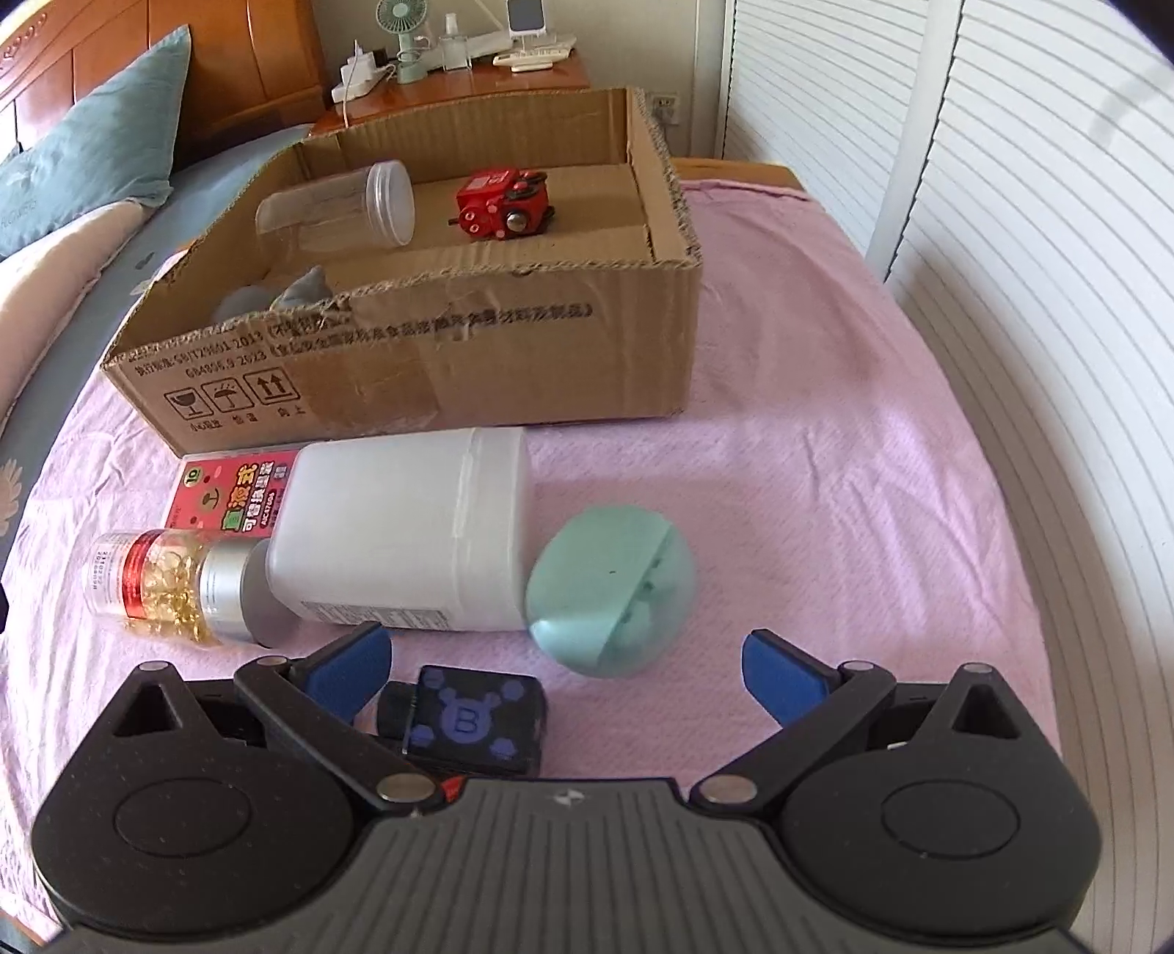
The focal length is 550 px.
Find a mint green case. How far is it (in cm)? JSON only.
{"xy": [613, 591], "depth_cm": 16.1}
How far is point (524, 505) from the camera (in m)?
0.165
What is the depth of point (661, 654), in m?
0.172
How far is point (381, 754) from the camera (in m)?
0.064
